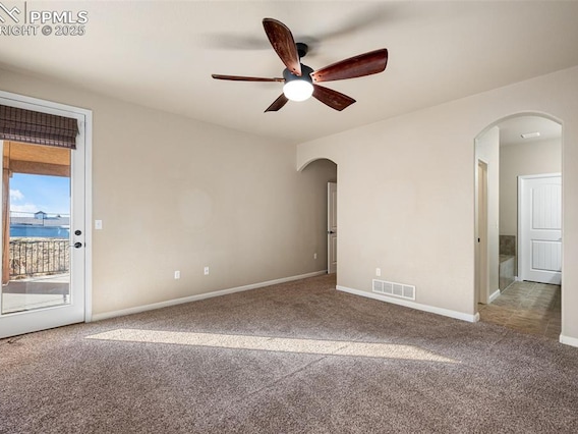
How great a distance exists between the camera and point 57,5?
199 centimetres

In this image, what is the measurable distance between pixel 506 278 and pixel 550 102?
367 centimetres

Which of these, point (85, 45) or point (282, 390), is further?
point (85, 45)

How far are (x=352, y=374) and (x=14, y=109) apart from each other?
13.6 ft

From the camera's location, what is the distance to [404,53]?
2.57 m

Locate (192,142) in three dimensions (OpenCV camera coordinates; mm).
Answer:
(-1457, -1132, 4316)

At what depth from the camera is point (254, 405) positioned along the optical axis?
6.29ft

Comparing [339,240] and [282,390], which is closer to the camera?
[282,390]

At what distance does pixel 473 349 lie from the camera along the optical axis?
275cm

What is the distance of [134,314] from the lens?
12.1 feet

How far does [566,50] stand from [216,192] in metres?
4.27

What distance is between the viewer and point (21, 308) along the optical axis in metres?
3.03

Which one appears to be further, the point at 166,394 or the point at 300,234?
the point at 300,234

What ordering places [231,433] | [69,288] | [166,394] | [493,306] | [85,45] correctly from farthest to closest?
[493,306]
[69,288]
[85,45]
[166,394]
[231,433]

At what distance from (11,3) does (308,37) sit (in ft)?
7.07

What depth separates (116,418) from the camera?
1.80 metres

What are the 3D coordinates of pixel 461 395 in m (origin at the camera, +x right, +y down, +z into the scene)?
(1.22, 1.26, 2.04)

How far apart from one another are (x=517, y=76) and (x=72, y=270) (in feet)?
17.4

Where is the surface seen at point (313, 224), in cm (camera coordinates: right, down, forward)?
(53, 16, 613)

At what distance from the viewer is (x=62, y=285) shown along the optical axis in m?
3.25

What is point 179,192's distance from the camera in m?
4.17

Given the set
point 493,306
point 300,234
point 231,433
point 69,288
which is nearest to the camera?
point 231,433

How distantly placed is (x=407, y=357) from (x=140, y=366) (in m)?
2.33
